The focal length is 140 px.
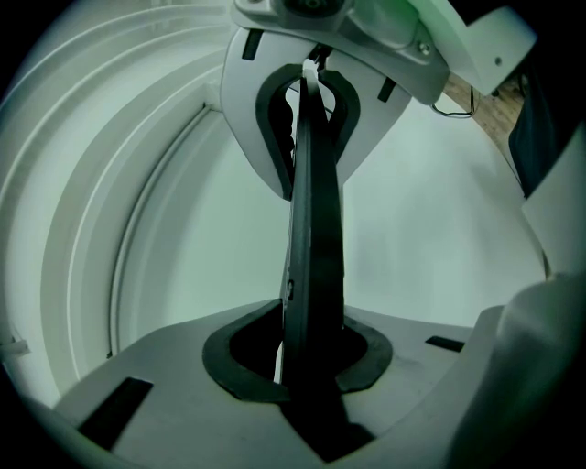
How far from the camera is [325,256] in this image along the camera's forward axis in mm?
63

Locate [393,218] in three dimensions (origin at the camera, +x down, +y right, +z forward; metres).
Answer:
(-0.044, 0.306, 0.366)

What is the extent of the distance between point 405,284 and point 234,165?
907 millimetres

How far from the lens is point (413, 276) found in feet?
0.876

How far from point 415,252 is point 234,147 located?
38.59 inches

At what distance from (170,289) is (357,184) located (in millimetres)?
969

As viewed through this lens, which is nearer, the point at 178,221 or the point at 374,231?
the point at 374,231

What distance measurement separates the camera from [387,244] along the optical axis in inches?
14.27

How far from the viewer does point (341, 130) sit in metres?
0.076

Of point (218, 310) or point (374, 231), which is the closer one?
point (374, 231)

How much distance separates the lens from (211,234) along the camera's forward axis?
0.617 m

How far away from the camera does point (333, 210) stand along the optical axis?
0.235 ft

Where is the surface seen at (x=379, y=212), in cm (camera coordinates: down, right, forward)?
(-7.1, 29.2, 41.8)

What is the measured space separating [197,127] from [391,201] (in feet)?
3.705

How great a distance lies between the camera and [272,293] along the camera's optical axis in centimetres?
66.1

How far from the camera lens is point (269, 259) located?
68.9 cm

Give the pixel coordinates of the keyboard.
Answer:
(311, 229)
